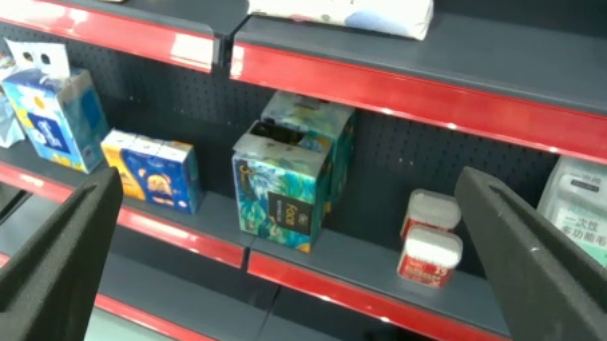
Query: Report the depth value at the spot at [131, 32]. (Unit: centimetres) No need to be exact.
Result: 49cm
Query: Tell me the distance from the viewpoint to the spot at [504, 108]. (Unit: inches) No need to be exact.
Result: 17in
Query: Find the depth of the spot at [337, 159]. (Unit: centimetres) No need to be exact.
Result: 72cm
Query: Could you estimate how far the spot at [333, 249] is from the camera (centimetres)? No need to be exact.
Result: 74cm
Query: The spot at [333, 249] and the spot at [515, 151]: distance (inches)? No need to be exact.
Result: 13in
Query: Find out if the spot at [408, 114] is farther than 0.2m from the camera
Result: Yes
